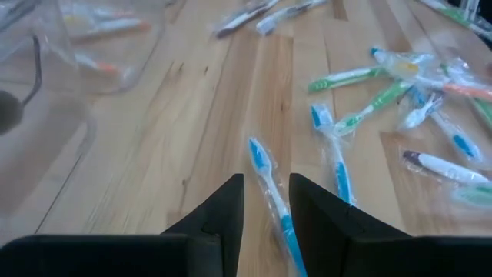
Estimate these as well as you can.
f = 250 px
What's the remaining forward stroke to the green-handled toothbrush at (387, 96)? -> It's 0.164 metres.
